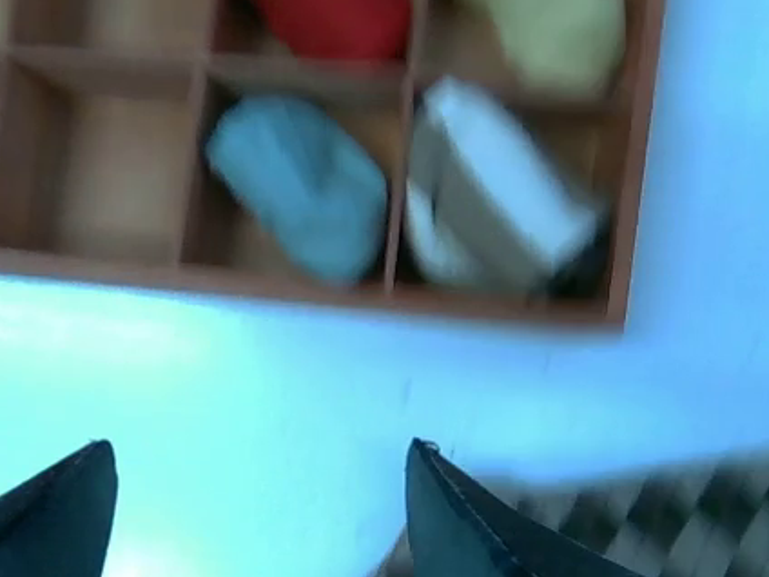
If a printed copy of the photo were rotated by 180 degrees once, where would the wooden tray near (20, 97) be, right or left?
[a] left [b] right
b
Is the horizontal gap from the wooden tray near (20, 97) to the left edge bigger than half the image width?
[a] yes [b] no
b
